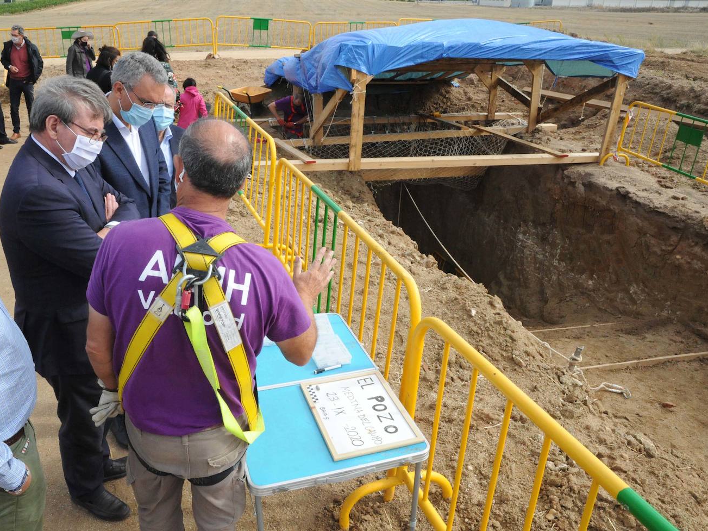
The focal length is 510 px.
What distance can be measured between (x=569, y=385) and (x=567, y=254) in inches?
193

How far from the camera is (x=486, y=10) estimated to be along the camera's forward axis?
48.9 meters

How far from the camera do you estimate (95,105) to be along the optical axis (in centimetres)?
231

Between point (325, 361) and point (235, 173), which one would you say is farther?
point (325, 361)

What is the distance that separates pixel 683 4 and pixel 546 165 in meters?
68.9

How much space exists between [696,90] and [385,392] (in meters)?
12.2

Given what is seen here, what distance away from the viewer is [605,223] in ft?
26.1

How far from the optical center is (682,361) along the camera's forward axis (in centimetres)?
614

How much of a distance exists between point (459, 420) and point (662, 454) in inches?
62.5

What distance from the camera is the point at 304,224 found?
250 inches

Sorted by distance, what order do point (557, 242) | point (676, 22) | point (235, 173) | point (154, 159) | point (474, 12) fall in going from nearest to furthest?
point (235, 173)
point (154, 159)
point (557, 242)
point (676, 22)
point (474, 12)

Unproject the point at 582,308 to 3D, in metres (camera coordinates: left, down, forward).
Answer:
(-3.59, 0.68, 8.06)

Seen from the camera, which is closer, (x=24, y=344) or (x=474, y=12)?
(x=24, y=344)

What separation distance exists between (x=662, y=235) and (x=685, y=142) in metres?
2.41

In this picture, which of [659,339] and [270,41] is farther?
[270,41]

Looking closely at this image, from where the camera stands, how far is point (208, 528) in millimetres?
1904

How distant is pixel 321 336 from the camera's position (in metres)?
2.75

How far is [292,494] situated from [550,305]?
6672 millimetres

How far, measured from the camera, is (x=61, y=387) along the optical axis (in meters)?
2.49

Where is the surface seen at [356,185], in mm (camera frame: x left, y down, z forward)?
(-43, -1262, 8078)

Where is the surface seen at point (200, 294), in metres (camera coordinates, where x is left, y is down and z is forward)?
(0.45, 0.08, 1.51)

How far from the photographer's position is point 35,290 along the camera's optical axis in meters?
2.30

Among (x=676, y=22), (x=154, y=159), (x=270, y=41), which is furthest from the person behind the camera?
(x=676, y=22)
